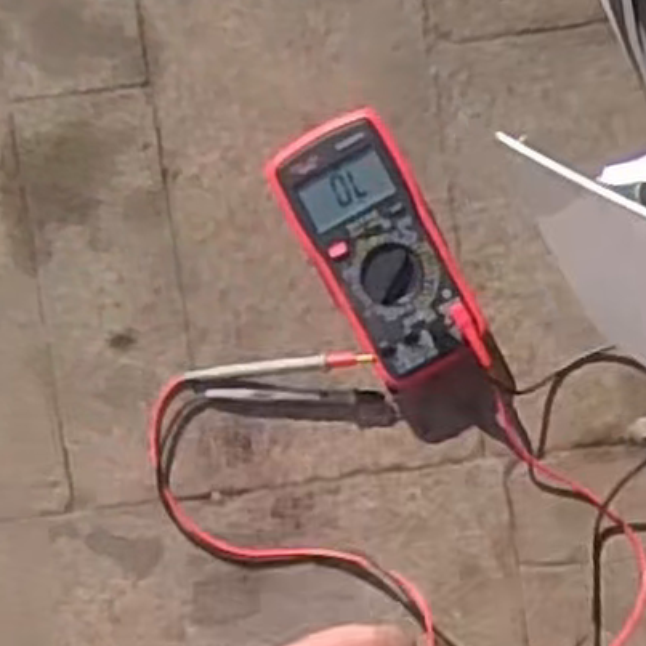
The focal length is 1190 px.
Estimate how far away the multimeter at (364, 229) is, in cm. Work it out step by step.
Edges: (312, 129), (439, 366)
Actual size ≈ 19.1 cm
Size in pixels = √((439 − 312)² + (366 − 129)²) = 269 px
Distance from the camera = focal length × actual size ÷ size in pixels = 1190 × 19.1 ÷ 269 = 84.5 cm
